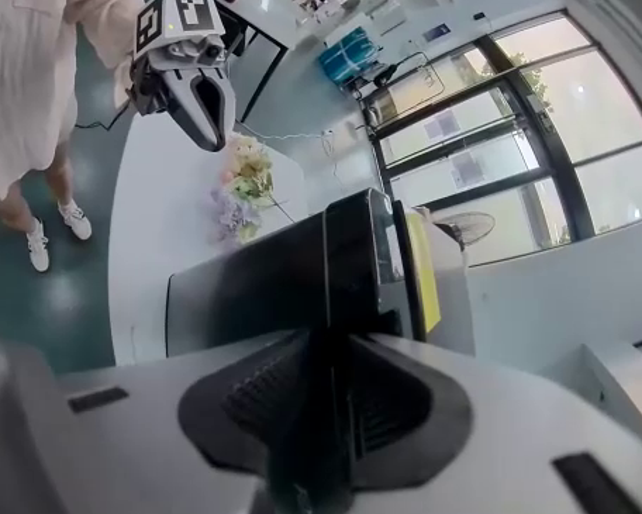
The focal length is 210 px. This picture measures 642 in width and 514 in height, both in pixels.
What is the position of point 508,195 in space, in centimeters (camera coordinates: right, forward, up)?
(247.9, 213.1, 74.7)

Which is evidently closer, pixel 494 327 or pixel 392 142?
pixel 494 327

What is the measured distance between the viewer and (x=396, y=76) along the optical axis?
2.747 m

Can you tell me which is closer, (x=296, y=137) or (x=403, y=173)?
(x=296, y=137)

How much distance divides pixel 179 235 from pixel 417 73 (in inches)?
164.75

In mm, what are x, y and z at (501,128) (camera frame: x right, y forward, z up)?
(2504, 2019, 1698)

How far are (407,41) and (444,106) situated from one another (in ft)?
4.649

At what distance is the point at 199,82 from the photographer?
0.602 ft

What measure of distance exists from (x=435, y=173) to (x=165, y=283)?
11.127 feet

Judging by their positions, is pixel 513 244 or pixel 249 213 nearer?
pixel 249 213

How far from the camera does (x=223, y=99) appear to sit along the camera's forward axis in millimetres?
211

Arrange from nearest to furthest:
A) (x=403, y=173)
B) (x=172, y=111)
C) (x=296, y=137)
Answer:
(x=172, y=111) < (x=296, y=137) < (x=403, y=173)

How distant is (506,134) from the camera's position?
2.006 m

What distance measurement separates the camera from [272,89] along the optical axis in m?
1.912

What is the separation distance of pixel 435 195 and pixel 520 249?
1.406 meters

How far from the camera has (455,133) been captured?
2.454 m

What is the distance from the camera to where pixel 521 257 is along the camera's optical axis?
1.993 m

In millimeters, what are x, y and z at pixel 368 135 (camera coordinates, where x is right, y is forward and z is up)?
(816, 3266, 2101)

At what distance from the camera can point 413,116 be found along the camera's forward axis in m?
2.797

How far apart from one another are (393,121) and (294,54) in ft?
6.373

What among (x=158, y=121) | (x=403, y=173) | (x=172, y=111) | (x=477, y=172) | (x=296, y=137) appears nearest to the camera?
(x=172, y=111)

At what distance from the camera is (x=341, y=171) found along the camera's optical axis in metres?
2.524

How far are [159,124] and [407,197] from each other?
3.304m
